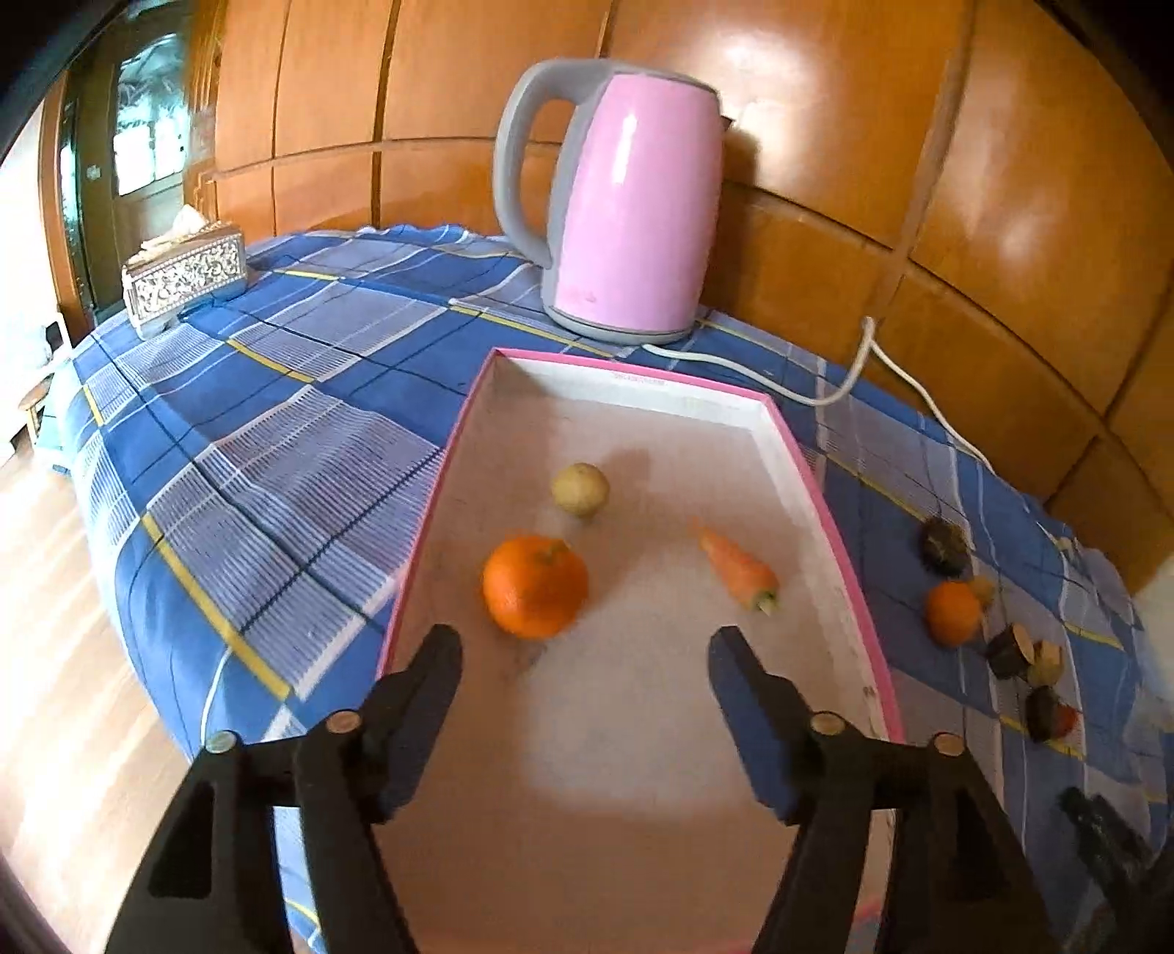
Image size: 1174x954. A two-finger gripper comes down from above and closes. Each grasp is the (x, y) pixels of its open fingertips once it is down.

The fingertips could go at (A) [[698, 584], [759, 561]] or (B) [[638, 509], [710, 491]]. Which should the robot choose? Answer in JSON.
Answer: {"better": "A", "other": "misses"}

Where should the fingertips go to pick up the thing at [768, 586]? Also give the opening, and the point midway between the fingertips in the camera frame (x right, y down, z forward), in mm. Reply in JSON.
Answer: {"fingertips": [[692, 589], [760, 557]], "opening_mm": 46, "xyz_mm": [68, 28, 203]}

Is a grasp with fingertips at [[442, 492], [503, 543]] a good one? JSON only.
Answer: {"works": false, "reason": "misses"}

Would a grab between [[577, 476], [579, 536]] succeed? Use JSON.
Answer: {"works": true}

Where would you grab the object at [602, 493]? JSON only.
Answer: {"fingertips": [[516, 510], [634, 495]]}

